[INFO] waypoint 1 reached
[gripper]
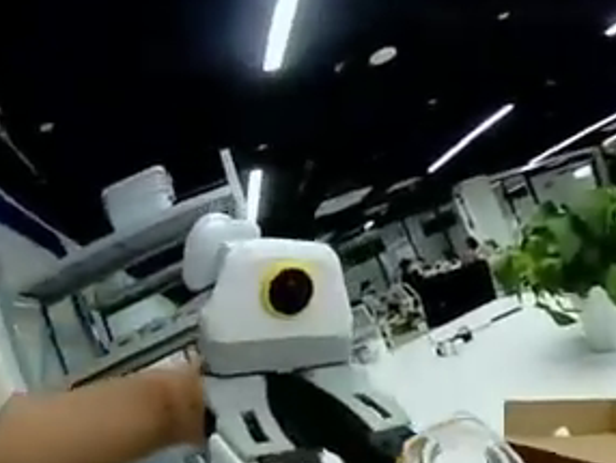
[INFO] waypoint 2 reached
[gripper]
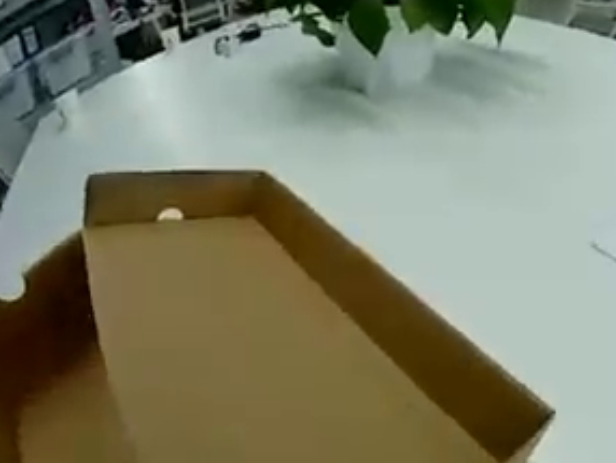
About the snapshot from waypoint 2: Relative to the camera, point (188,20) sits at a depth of 16.4 ft.
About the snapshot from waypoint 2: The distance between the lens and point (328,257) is 1.0 ft.
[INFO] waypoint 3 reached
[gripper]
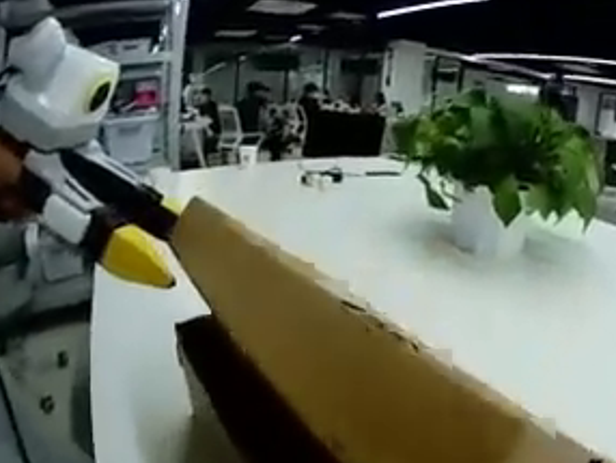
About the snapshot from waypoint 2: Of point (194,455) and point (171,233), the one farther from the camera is point (171,233).
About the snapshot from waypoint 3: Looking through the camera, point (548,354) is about 1.4 ft away.
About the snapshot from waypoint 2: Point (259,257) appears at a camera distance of 1.1 ft.
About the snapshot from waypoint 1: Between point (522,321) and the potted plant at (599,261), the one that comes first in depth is the potted plant at (599,261).
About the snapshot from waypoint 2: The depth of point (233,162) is 1.8 ft.
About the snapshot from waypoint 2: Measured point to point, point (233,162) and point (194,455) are 1.4 ft apart.
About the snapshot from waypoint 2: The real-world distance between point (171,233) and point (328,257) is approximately 0.4 ft.
